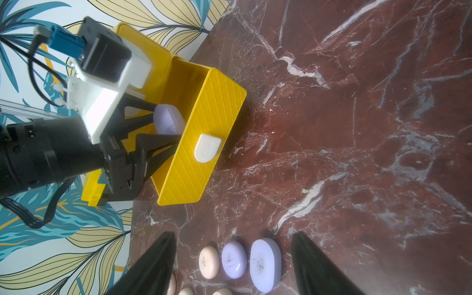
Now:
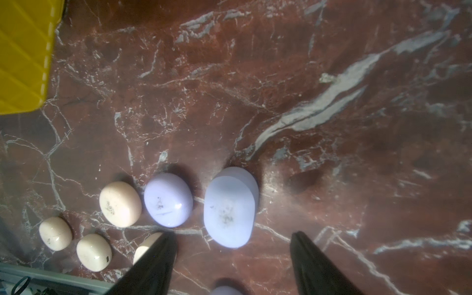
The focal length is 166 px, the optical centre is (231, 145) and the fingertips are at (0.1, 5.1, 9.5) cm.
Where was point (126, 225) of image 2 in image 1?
[210, 278]
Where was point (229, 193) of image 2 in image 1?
[261, 249]
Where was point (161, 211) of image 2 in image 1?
[229, 264]
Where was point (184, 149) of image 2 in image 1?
[244, 227]
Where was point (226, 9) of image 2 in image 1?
[262, 163]
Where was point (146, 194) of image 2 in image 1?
[223, 252]
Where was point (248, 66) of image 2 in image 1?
[271, 185]
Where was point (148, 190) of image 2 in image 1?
[224, 249]
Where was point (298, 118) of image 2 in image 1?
[296, 210]
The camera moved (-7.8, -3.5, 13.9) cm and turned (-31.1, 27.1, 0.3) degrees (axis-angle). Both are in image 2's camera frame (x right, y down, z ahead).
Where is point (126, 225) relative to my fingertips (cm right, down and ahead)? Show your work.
Same point in image 1: (210, 278)
Lens distortion: small, but non-square pixels can throw off triangulation
Depth ≈ 18.2 cm
Right of the camera ≈ -11.5 cm
Down from the camera ≈ 8.3 cm
From the fingertips = (right, down, depth) - fingertips = (-11.5, 8.3, 18.2) - (0.1, 5.1, 9.5) = (-11.6, 3.2, 8.7) cm
Between the fingers? no
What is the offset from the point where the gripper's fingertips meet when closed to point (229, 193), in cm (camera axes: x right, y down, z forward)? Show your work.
Same point in image 1: (261, 249)
Lens distortion: small
Corrected for the turn = (261, 249) rotated by (31.1, -27.1, -0.3) degrees = (181, 148)
Parallax in x = 181 - 229 = -48 px
Pixels from centre = 181 - 231 = -50 px
Depth = (focal length × move right - pixels from centre × move ahead) / parallax = (166 × (-7.8) - (-50) × 13.9) / (-48) = (-1294.8 - (-695)) / (-48) = -599.8 / (-48) = 12.5 cm
Right of the camera ≈ -0.2 cm
Down from the camera ≈ 3.4 cm
From the fingertips = (right, down, depth) - fingertips = (-0.2, 3.4, 12.5) - (0.1, 5.1, 9.5) = (-0.3, -1.7, 3.0) cm
Between the fingers? no
